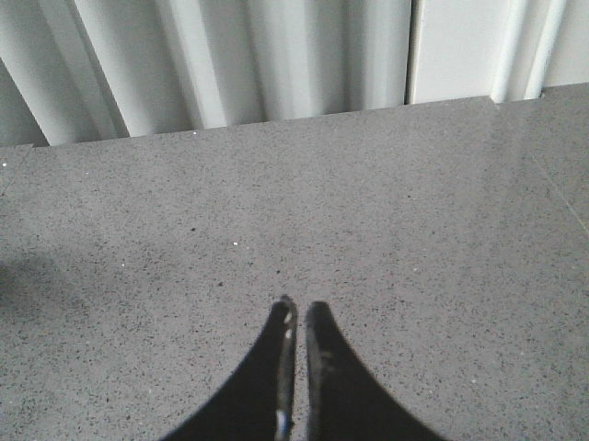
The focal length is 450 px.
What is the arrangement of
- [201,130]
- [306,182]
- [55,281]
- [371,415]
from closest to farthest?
[371,415] → [55,281] → [306,182] → [201,130]

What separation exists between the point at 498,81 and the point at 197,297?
0.504m

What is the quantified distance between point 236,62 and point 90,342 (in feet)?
1.319

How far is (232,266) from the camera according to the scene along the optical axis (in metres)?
0.473

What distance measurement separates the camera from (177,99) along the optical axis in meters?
0.672

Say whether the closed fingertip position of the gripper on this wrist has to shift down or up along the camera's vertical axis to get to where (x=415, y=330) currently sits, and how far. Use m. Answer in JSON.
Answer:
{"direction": "down", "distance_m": 0.074}

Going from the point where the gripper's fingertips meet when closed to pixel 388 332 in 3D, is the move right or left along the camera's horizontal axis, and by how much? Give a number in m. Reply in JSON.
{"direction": "right", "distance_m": 0.080}

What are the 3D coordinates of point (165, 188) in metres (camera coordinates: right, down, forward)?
(-0.170, -0.028, 0.578)

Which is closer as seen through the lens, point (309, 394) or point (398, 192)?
point (309, 394)

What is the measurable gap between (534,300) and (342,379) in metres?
0.395

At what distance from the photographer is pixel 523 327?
39.2cm

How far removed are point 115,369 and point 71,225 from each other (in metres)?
0.218

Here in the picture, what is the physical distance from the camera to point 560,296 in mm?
411

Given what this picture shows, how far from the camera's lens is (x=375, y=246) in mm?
474

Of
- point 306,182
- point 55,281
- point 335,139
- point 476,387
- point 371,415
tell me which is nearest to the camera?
point 371,415

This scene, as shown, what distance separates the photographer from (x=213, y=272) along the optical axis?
47.0 centimetres

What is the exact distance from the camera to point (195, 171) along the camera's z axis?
59.9 cm

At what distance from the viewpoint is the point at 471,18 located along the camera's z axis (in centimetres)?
58.2

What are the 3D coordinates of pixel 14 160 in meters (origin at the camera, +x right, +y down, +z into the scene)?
(-0.409, -0.073, 0.656)

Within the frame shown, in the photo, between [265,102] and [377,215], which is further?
[265,102]

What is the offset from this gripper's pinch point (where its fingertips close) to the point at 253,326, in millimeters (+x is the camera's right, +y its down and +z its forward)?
(-42, 76, 300)

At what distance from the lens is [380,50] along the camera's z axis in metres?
0.615

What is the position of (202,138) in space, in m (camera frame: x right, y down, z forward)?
(-0.138, -0.105, 0.654)

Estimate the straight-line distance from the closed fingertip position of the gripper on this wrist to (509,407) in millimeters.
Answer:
302

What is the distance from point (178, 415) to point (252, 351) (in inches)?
12.70

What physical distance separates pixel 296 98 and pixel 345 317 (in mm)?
366

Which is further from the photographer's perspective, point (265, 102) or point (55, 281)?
point (265, 102)
